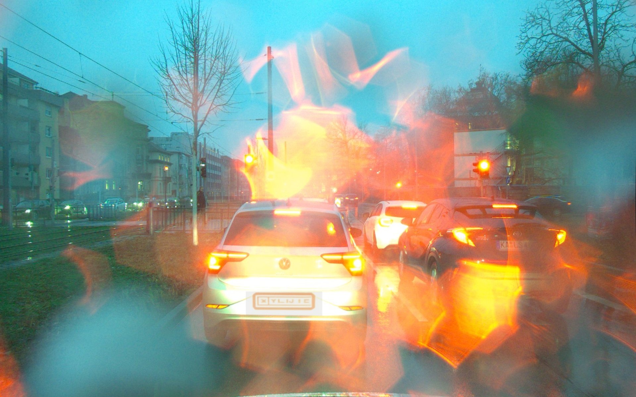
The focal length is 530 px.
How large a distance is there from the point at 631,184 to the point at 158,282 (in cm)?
4300

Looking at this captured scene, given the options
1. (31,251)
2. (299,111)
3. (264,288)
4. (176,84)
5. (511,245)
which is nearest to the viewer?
(264,288)

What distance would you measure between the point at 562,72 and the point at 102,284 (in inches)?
488

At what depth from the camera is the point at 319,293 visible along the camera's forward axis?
16.8 feet

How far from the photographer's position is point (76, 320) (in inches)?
239

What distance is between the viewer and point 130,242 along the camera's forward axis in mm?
16594

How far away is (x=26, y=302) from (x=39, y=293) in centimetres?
65

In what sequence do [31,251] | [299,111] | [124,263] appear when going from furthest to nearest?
[299,111] → [31,251] → [124,263]

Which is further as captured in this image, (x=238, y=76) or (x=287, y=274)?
(x=238, y=76)

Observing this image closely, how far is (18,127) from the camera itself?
68072mm

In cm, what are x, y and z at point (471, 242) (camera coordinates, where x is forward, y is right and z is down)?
(679, 188, 57)

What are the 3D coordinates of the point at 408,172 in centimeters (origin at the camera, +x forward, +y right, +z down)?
(1375, 219, -57)

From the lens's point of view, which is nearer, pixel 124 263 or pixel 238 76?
pixel 124 263

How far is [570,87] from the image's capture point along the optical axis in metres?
14.4

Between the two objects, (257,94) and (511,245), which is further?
(257,94)

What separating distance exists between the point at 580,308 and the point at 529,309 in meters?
0.73

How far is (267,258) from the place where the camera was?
16.7ft

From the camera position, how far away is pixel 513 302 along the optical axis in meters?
6.59

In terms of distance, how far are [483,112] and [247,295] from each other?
3685 mm

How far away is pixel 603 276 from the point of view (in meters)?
6.53

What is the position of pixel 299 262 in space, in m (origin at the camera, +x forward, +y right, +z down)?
(5.12, -0.22, 0.61)

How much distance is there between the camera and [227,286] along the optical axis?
5112 mm

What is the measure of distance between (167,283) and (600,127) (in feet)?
38.4
